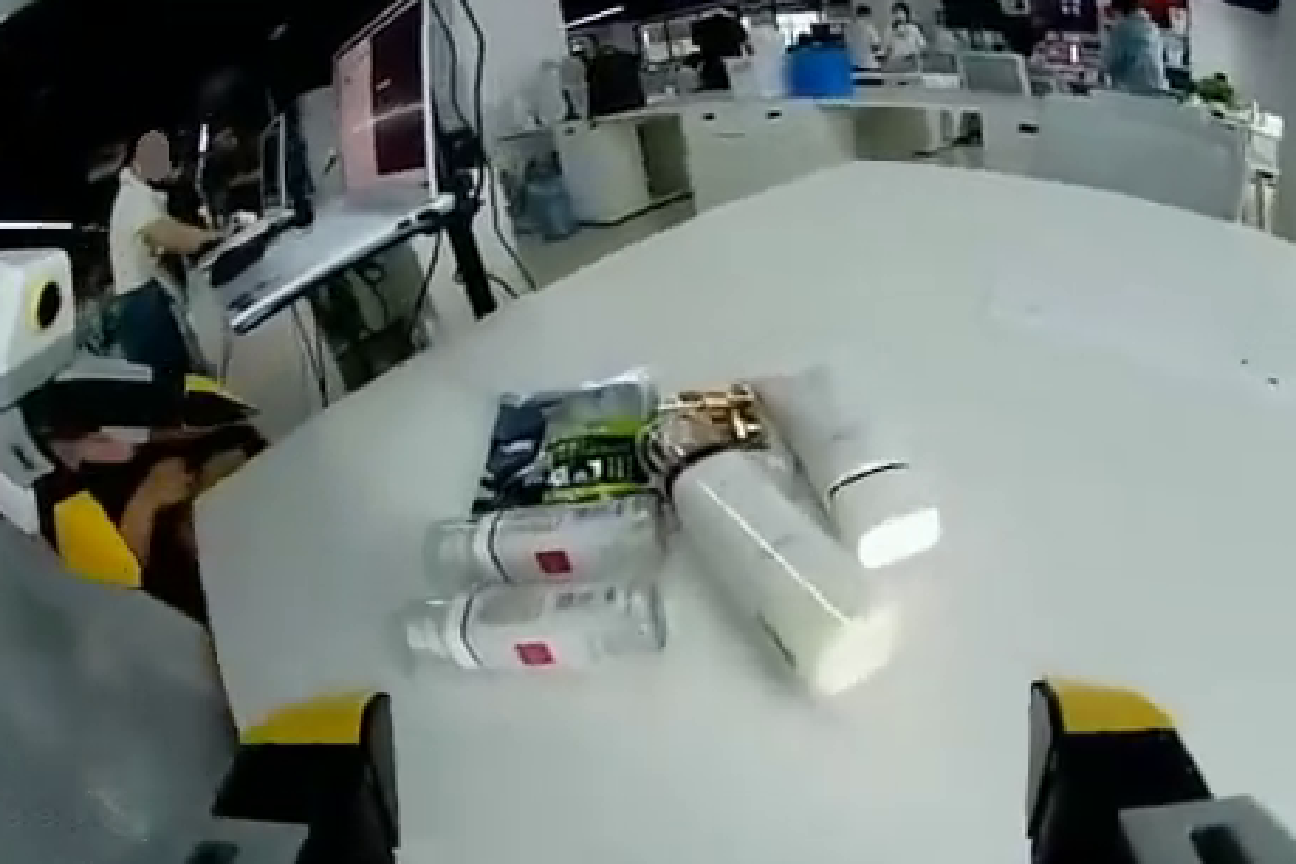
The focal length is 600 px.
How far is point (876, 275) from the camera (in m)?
0.534
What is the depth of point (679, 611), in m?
0.252
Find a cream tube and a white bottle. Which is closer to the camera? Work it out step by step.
Cream tube: pixel (879, 509), depth ~ 24.7 cm
White bottle: pixel (492, 628), depth ~ 22.2 cm
Compare the depths: 22.2 < 24.7
Closer: white bottle
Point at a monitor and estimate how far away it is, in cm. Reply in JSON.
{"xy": [379, 72], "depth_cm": 52.3}
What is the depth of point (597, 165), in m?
3.370
